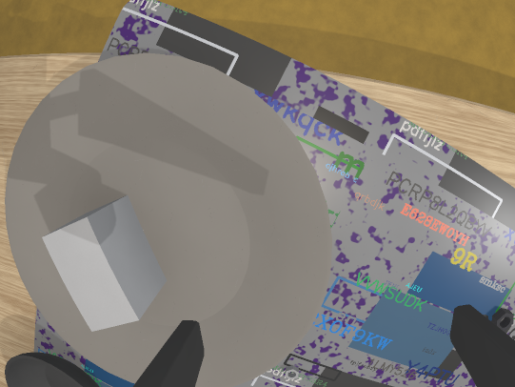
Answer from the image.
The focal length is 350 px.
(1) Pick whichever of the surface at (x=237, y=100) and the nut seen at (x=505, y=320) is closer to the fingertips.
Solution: surface at (x=237, y=100)
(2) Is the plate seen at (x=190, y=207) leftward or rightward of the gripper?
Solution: left
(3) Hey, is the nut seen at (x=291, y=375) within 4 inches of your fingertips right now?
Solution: No.
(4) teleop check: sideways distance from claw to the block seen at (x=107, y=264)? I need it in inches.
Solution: left 4.4
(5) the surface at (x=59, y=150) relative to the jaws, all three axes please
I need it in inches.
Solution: left 6.5 / up 2.5 / forward 3.6
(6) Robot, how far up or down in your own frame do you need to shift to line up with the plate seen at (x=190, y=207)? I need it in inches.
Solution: up 0.9
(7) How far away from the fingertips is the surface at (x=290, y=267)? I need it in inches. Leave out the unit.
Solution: 3.6
